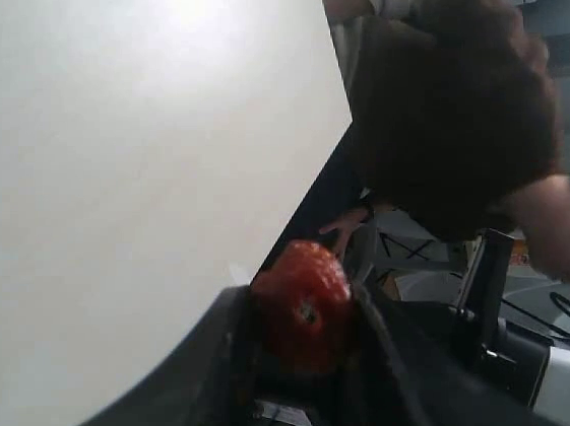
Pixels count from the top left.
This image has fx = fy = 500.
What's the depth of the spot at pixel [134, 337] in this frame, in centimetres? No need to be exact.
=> about 42 cm
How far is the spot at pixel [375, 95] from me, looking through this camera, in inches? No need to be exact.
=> about 42 in
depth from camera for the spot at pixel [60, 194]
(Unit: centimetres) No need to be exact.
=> about 36 cm
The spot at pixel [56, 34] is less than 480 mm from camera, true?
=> yep
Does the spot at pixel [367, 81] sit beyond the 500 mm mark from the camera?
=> yep
